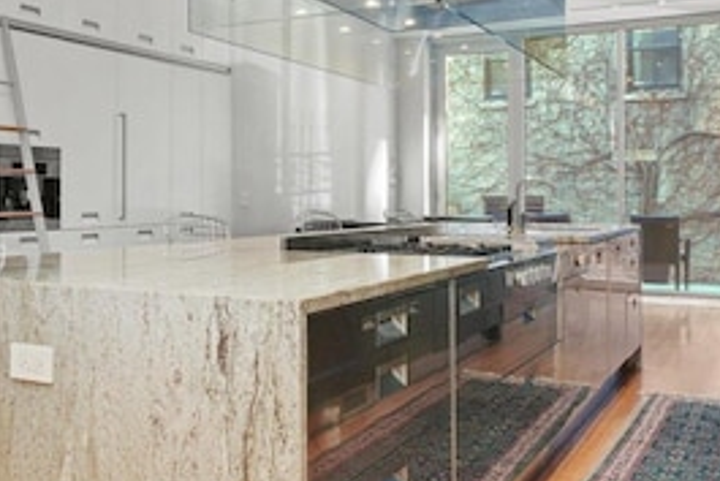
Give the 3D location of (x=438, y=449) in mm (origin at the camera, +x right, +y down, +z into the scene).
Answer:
(185, 522, 2387)

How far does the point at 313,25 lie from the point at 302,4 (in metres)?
0.16

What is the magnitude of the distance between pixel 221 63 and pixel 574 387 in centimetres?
430

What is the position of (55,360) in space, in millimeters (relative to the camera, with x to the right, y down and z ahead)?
(-610, 240, 1786)

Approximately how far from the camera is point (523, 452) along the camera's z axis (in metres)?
3.24

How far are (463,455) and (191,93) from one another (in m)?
4.86

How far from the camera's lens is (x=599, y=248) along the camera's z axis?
4611 millimetres

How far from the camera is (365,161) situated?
8784 millimetres

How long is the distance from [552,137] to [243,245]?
7455 mm

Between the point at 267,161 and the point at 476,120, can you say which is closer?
the point at 267,161

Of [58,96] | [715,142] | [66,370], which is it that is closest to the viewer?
[66,370]

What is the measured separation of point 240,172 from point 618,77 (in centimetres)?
462

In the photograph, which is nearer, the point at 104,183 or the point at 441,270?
the point at 441,270

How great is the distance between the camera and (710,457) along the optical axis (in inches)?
155

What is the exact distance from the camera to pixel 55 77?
18.0 feet

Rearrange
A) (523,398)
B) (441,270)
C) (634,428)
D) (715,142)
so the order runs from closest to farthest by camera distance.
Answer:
(441,270) → (523,398) → (634,428) → (715,142)

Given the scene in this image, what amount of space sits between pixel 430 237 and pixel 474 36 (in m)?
0.87

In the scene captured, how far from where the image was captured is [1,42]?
5065mm

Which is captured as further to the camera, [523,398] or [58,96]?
[58,96]

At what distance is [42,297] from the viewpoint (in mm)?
1805

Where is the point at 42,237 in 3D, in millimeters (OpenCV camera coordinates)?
(-1843, -16, 5150)

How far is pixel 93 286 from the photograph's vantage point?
1.77 meters

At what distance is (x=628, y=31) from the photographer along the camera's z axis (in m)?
10.1
